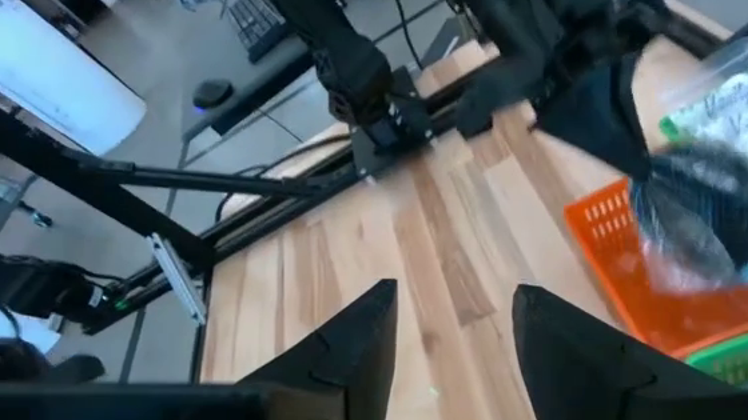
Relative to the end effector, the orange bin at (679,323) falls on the right.
